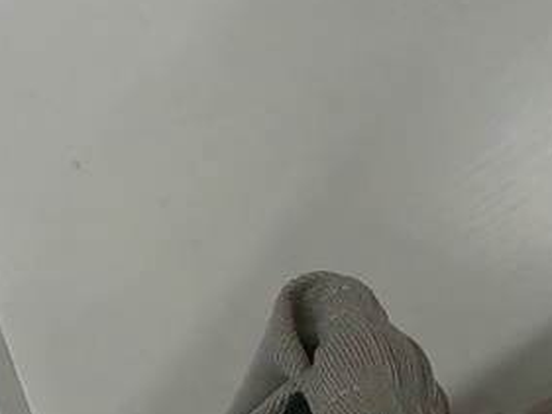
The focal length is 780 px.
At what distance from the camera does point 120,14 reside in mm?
419

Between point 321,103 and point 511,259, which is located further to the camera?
point 321,103

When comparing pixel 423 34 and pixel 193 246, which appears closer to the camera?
pixel 423 34

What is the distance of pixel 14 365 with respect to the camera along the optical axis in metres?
0.458

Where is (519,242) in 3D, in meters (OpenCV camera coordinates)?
(0.100, 0.014, 0.311)

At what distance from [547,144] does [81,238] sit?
9.84 inches

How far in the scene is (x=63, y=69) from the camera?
43.9 cm

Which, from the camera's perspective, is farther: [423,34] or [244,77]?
[244,77]

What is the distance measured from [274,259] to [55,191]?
0.142m

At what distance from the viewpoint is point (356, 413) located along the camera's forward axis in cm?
11.7

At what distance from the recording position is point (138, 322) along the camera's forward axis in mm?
412

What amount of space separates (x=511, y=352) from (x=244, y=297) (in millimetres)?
132

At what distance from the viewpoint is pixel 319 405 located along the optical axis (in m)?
0.123

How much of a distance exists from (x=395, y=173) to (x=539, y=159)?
6.2cm

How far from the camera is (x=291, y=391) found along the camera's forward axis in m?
0.133

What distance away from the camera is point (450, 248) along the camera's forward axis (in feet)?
1.068

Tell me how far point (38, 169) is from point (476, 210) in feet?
0.817

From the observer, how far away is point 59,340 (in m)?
0.440

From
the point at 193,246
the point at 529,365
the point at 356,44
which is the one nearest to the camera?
the point at 529,365

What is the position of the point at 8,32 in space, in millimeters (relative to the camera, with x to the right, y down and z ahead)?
(-146, -94, 460)

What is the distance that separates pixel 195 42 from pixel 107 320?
0.152m

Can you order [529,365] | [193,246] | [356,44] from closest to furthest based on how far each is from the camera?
[529,365] → [356,44] → [193,246]

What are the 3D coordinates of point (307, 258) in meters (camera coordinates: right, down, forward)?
(0.015, 0.024, 0.361)
